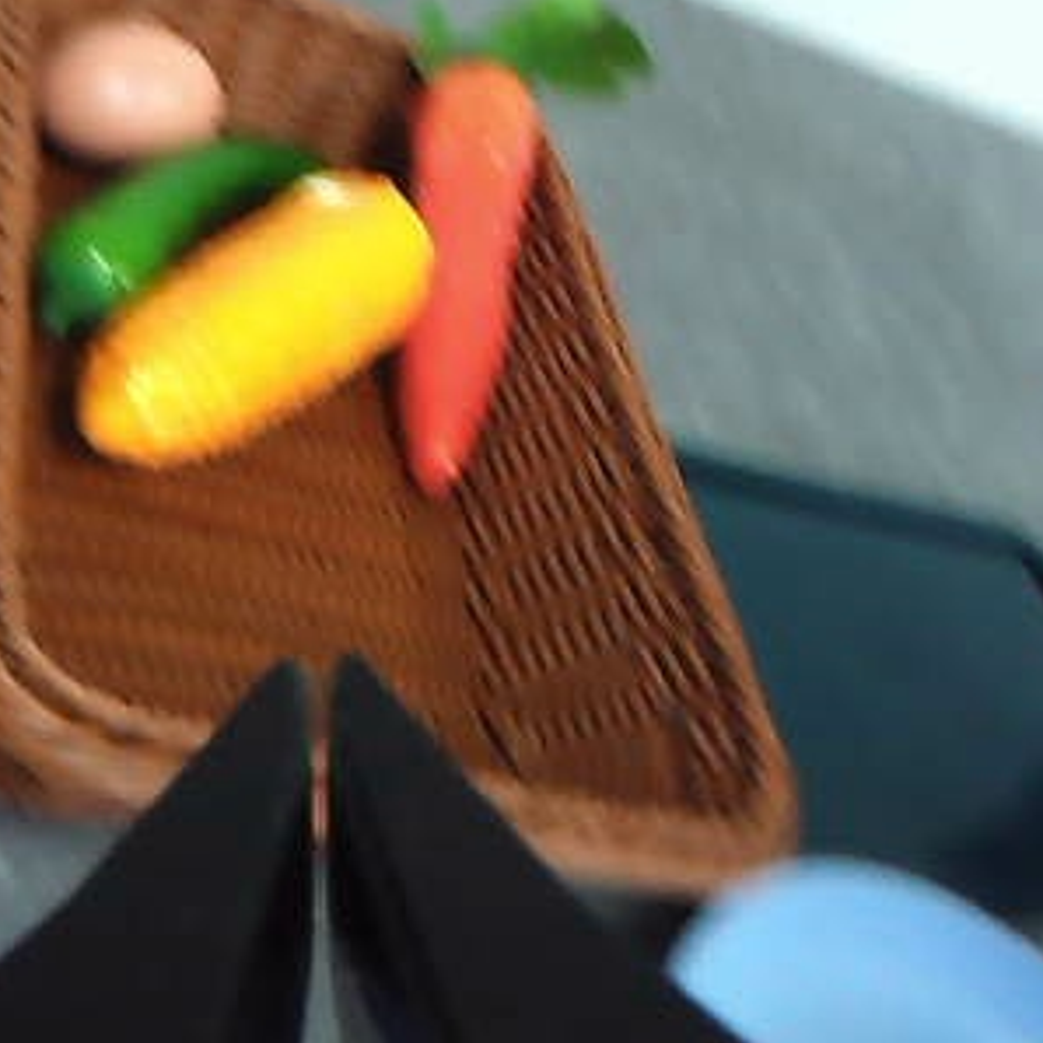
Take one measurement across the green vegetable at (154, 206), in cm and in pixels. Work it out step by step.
True size: about 2.8 cm
Opposite edges: (130, 172), (187, 252)
Apparent size = sqrt((187 - 130)^2 + (252 - 172)^2) = 98 px
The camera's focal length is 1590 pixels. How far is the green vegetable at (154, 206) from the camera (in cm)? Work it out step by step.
Distance = focal length * true size / apparent size = 1590 * 2.8 / 98 = 45.4 cm
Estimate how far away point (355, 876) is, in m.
0.100
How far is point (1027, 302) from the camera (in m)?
0.818
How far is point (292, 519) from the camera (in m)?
0.419
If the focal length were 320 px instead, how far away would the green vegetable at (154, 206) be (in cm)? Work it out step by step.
Distance = focal length * true size / apparent size = 320 * 2.8 / 98 = 9.1 cm
